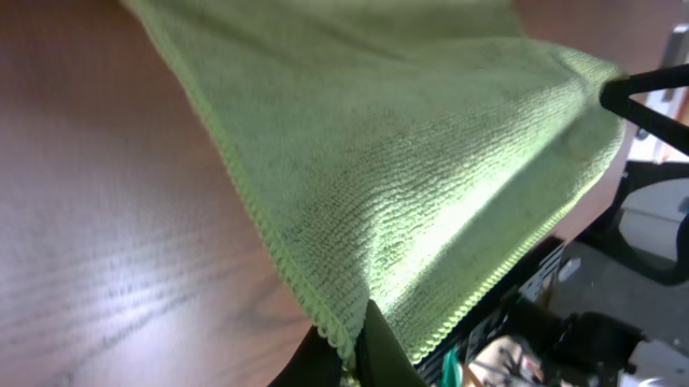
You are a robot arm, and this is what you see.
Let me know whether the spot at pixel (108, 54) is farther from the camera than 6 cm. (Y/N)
Y

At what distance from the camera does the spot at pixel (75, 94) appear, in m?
0.138

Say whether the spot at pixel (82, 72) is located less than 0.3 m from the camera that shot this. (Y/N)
Y

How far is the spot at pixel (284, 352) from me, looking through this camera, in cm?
26.9

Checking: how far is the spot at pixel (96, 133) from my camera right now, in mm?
147

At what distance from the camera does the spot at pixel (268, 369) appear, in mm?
263

